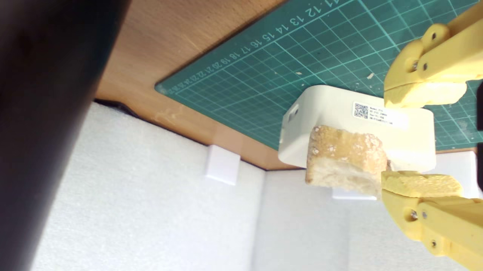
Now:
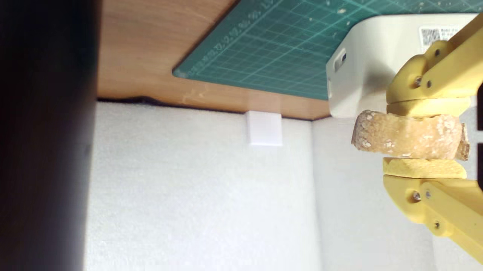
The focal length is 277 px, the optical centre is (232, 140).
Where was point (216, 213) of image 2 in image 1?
[155, 233]
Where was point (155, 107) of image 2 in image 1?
[128, 115]
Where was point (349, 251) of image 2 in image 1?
out of view
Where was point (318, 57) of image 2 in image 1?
[278, 107]
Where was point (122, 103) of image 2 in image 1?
[98, 104]
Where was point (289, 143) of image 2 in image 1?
[241, 185]
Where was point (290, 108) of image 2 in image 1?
[249, 152]
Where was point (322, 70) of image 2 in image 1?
[279, 120]
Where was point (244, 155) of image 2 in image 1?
[198, 184]
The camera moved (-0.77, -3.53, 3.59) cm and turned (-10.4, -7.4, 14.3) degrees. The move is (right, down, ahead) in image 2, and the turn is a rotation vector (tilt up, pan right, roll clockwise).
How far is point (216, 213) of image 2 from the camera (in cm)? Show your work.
Same point in image 1: (155, 233)
Lens distortion: small
Without the rotation = (155, 233) rotated by (10.4, 7.4, -14.3) degrees = (212, 189)
Parallax in y = 189 − 213 = -24 px
Pixels from centre = 189 − 140 = 49 px
Depth = (focal length × move down − pixels from centre × move ahead) / parallax = (277 × (-3.53) − 49 × 3.59) / (-24) = (-977.81 − 175.91) / (-24) = -1153.72 / (-24) = 48.1 cm
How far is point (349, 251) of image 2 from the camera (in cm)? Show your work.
Same point in image 1: out of view, so can't triangulate
Depth ≈ 51.9 cm
